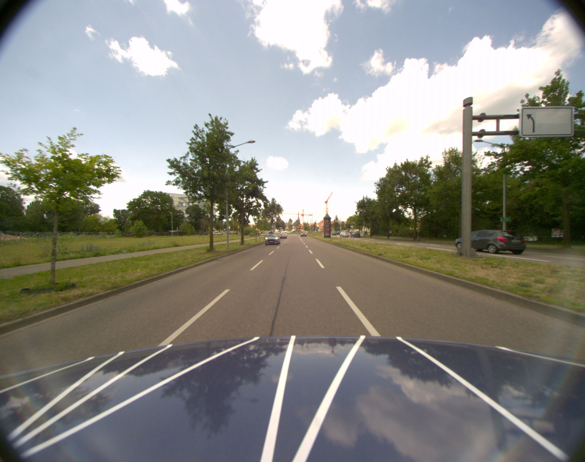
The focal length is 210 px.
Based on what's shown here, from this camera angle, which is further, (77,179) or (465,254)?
(465,254)

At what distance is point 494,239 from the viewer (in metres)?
13.4

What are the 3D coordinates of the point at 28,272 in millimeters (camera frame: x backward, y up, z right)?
(-8914, -1709, -11515)

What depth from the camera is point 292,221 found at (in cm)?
7991

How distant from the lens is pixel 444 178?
24.6m

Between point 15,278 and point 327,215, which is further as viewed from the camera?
point 327,215

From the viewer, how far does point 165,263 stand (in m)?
11.6

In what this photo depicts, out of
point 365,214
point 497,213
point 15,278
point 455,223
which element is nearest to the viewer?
point 15,278

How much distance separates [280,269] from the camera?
9344 millimetres

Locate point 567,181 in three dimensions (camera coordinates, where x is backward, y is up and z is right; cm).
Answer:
(-1436, 360, 1914)

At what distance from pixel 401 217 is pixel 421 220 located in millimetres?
5027

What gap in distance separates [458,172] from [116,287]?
31.1 metres

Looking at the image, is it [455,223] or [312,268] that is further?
[455,223]

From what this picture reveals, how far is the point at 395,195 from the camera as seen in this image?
104ft

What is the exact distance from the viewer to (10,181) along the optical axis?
483 cm

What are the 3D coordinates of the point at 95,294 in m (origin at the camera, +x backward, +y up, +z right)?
(-5.48, -1.63, -5.29)

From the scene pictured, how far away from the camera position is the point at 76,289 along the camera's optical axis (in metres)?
5.92

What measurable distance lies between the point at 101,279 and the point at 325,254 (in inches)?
473

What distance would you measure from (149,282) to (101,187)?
3.25 metres

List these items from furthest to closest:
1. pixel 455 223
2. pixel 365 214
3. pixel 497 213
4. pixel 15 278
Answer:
pixel 365 214 > pixel 455 223 > pixel 497 213 > pixel 15 278

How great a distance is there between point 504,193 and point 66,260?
34.1 metres

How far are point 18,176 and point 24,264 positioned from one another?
28.9 ft

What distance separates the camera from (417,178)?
34833 mm
